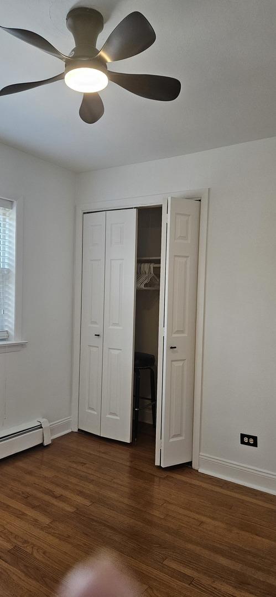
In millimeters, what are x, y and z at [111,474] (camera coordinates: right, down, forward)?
(-208, 1375, 3113)

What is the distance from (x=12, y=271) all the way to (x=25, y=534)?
6.55ft

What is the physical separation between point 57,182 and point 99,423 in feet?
7.75

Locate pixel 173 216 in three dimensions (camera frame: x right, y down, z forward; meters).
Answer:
(0.29, -0.65, 3.16)

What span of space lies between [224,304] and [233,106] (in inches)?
56.0

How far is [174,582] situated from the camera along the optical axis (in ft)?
6.48

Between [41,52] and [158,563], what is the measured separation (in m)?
2.67

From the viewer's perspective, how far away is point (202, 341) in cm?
326

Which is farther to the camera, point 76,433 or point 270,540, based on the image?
point 76,433

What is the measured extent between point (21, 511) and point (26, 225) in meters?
2.24

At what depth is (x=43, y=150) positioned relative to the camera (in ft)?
11.1

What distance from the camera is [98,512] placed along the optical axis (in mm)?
2582

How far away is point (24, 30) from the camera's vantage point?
142 cm

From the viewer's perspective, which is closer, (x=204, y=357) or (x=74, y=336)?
(x=204, y=357)

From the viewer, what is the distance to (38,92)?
2.32 metres

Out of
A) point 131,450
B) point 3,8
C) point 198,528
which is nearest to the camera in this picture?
point 3,8

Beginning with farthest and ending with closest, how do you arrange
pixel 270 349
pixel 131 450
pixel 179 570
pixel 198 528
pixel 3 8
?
1. pixel 131 450
2. pixel 270 349
3. pixel 198 528
4. pixel 179 570
5. pixel 3 8

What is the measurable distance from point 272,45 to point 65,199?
2.50 m

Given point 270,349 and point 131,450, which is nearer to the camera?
point 270,349

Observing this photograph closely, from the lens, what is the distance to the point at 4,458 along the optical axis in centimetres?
328

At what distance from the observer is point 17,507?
2.60m

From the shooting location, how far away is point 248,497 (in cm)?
286

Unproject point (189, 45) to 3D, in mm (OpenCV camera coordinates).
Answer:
(239, -1177, 1845)
